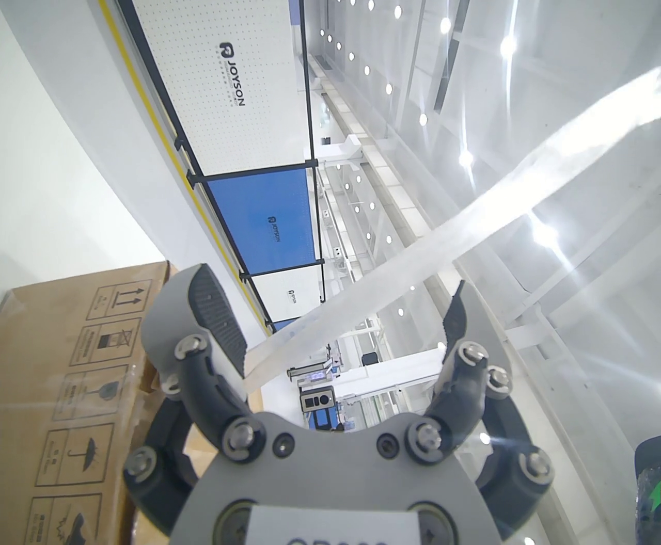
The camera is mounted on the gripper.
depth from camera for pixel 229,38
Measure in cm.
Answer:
roughly 154.6 cm
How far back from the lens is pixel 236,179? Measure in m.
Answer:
roughly 2.294 m
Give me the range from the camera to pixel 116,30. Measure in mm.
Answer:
roughly 1317 mm
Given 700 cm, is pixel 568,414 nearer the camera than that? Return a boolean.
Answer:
true
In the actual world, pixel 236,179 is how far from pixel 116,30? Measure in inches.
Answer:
roughly 47.6 in
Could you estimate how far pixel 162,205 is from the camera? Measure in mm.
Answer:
roughly 1686 mm
